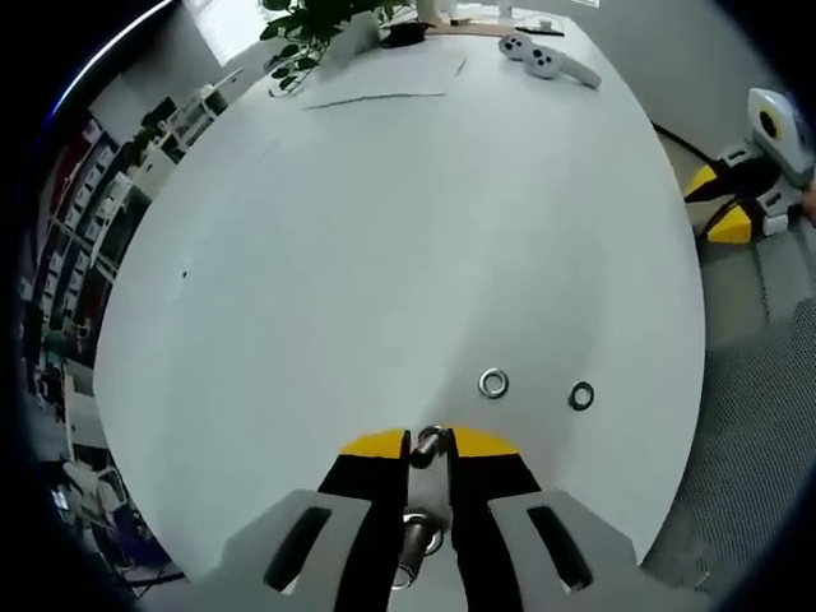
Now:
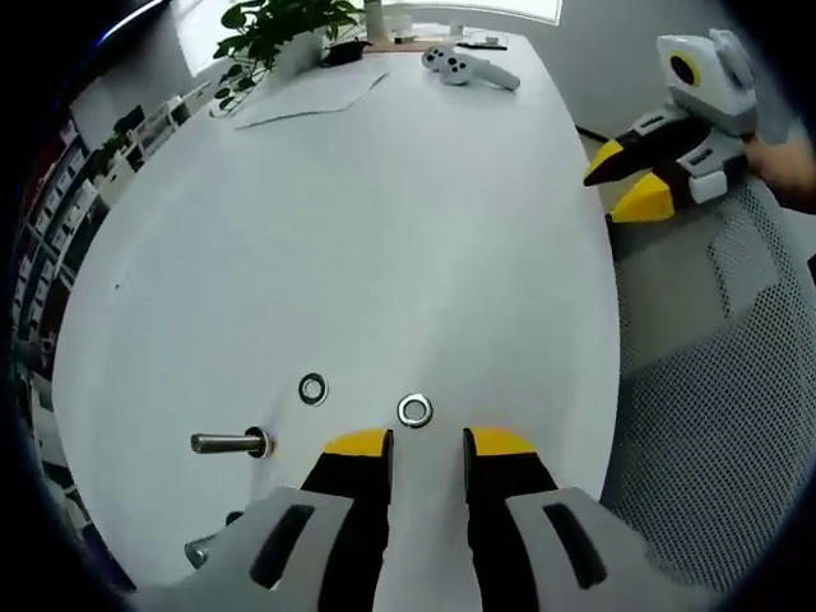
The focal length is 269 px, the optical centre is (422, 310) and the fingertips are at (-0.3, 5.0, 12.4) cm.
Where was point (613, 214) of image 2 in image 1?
[710, 235]
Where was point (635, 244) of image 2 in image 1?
[713, 250]
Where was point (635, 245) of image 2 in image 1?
[713, 251]
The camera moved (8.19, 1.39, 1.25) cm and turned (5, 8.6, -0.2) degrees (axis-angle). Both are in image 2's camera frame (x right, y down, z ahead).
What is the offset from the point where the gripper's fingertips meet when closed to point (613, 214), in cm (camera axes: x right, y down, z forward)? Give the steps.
Match in image 1: (710, 235)
Lens distortion: too large to triangulate
Depth by eye ≈ 14.0 cm
Right of the camera ≈ 13.0 cm
Down from the camera ≈ -6.5 cm
From the fingertips = (right, down, depth) - fingertips = (13.0, -6.5, 14.0) - (-0.3, 5.0, 12.4) = (13.3, -11.5, 1.6) cm
Would the fingertips close on that exact spot? no
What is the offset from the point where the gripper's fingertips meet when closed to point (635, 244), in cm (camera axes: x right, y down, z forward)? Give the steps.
Match in image 1: (713, 250)
Lens distortion: too large to triangulate
Depth by eye ≈ 17.7 cm
Right of the camera ≈ 18.8 cm
Down from the camera ≈ -5.8 cm
From the fingertips = (right, down, depth) - fingertips = (18.8, -5.8, 17.7) - (-0.3, 5.0, 12.4) = (19.1, -10.8, 5.3) cm
Would the fingertips close on that exact spot? no
